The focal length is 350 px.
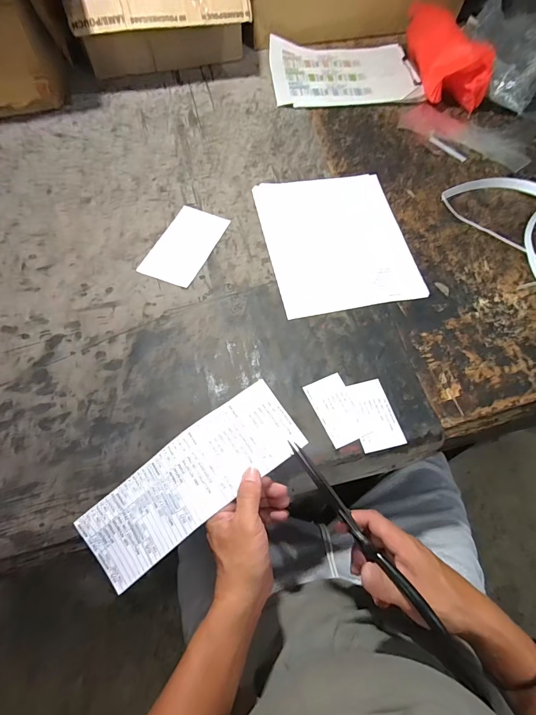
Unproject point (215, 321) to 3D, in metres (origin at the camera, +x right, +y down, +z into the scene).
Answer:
(-0.076, -0.052, 0.511)

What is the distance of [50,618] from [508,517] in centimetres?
140.3

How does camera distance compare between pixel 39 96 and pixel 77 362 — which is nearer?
pixel 77 362

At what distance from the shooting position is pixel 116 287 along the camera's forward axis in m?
0.53

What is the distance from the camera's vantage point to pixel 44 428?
1.418ft

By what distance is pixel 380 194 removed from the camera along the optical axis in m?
0.63

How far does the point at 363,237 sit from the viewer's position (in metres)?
0.60

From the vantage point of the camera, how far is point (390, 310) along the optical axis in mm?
525

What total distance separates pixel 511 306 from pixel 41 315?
0.69m

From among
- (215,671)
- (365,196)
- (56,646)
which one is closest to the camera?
(215,671)

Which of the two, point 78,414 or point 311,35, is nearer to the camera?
point 78,414

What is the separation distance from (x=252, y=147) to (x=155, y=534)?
26.54 inches

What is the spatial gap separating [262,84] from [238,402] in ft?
2.41

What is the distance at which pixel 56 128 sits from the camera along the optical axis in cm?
68.2

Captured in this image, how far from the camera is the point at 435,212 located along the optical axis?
616mm

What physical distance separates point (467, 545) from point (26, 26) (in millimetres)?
1079

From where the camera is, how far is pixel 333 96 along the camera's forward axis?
0.76 meters

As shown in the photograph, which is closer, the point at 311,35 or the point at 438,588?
the point at 438,588

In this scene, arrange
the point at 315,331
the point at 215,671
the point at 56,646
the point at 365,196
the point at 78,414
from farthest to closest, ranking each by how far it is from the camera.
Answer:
the point at 56,646 → the point at 365,196 → the point at 315,331 → the point at 78,414 → the point at 215,671

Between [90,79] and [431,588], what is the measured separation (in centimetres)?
102.4

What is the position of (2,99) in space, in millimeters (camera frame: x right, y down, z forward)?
(-482, -468, 643)

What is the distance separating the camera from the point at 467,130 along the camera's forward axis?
0.72 meters

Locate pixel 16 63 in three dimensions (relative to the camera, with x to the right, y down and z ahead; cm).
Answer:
(-43.5, -51.0, 61.5)
